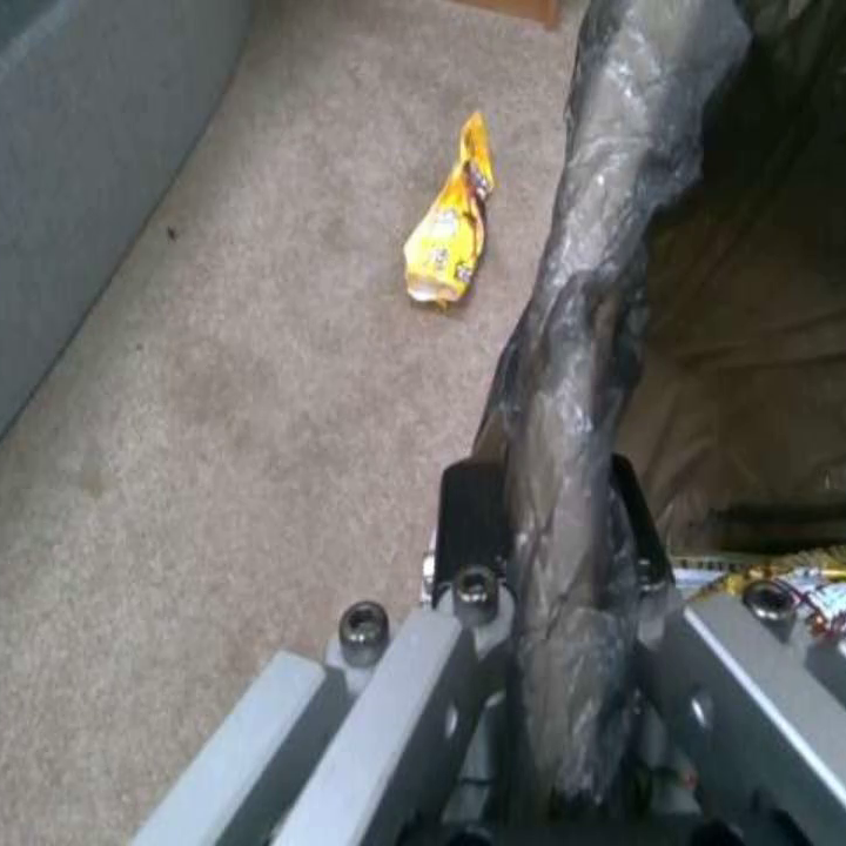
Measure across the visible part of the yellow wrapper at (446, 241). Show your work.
Real span ≈ 16.5 cm
Endpoints: (422, 301), (487, 143)
Apparent span = √((487 − 422)² + (301 − 143)²) = 171 px
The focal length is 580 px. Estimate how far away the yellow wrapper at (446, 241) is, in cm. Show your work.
Depth = focal length × real span ÷ apparent span = 580 × 16.5 ÷ 171 = 56.0 cm
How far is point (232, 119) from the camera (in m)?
0.661
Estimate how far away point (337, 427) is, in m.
0.509
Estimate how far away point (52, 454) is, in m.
0.475
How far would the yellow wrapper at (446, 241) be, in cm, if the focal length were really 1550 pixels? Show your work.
Depth = focal length × real span ÷ apparent span = 1550 × 16.5 ÷ 171 = 149.6 cm
